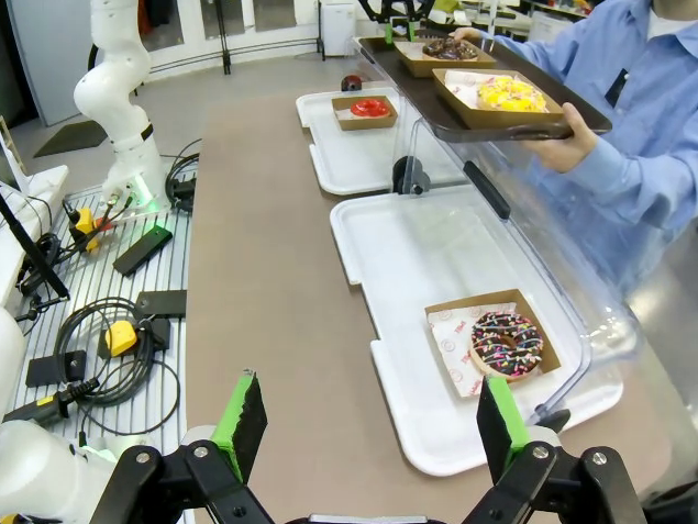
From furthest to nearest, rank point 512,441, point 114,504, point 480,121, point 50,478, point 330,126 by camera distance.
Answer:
1. point 330,126
2. point 480,121
3. point 50,478
4. point 512,441
5. point 114,504

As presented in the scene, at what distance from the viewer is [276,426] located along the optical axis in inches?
16.79

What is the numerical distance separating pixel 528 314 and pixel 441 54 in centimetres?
41.7

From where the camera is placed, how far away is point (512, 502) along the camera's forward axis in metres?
0.07

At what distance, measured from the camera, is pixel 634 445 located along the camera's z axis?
1.227 ft

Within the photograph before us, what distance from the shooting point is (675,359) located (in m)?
1.35

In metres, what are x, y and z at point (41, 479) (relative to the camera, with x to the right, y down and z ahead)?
(-0.311, 0.217, 0.269)

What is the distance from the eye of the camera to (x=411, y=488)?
0.37 m

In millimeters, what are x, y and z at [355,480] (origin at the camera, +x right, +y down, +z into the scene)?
(7, 233, 382)

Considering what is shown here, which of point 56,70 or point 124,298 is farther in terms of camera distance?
point 56,70

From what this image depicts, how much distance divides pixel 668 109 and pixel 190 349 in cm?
81.4

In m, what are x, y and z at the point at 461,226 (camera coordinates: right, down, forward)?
(0.188, -0.059, 0.651)

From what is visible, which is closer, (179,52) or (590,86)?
(590,86)

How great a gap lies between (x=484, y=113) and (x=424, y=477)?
1.345 ft

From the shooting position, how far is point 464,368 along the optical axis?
0.47 m

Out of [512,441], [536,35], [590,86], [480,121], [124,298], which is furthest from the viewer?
[536,35]

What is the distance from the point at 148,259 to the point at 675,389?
1978mm

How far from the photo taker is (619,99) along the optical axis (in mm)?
546

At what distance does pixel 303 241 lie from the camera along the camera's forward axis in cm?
64.1

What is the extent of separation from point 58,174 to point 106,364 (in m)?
0.74

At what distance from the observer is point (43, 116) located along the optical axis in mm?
3123

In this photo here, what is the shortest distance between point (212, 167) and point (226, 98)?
100.29 inches

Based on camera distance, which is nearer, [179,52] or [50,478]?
[50,478]
